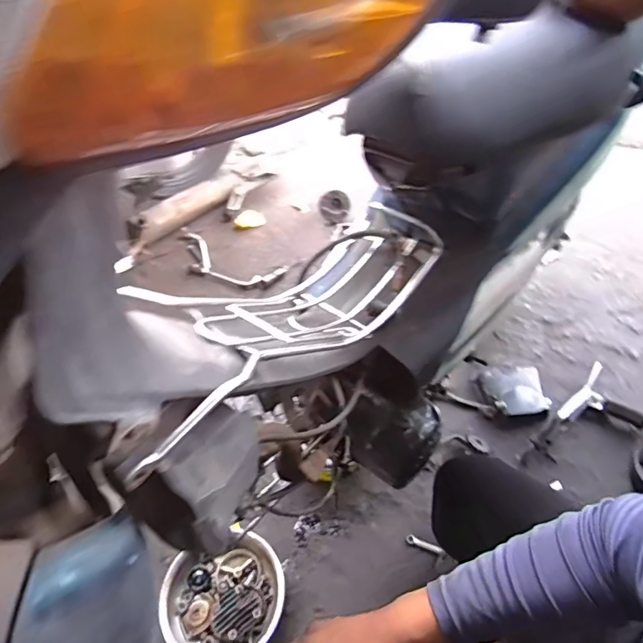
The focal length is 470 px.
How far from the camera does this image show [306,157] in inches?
65.02

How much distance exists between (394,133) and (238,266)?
99.3cm

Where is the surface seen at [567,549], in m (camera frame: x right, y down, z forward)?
(0.210, 0.195, 0.405)

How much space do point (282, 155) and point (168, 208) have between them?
0.451 metres

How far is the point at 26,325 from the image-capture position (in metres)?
0.205

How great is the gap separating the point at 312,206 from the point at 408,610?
139.9cm

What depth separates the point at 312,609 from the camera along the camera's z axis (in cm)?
82.3

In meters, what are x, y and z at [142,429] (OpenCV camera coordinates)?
(-0.112, 0.068, 0.297)

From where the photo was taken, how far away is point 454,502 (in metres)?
0.733

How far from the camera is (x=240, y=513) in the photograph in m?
0.518

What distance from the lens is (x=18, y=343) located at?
20.4cm

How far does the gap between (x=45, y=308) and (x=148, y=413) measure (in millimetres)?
105

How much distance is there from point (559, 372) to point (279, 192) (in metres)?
1.097

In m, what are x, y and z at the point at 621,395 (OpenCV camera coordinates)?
(0.711, 0.175, 1.122)

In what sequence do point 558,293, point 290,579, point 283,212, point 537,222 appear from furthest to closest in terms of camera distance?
1. point 283,212
2. point 558,293
3. point 290,579
4. point 537,222

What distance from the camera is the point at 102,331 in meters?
0.257

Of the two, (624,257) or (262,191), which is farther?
(262,191)

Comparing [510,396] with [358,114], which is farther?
[510,396]

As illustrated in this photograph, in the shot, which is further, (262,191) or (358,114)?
(262,191)

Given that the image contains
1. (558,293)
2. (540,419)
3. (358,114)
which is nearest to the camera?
(358,114)

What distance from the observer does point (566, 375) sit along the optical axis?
3.793 ft

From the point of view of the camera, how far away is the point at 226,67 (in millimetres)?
115
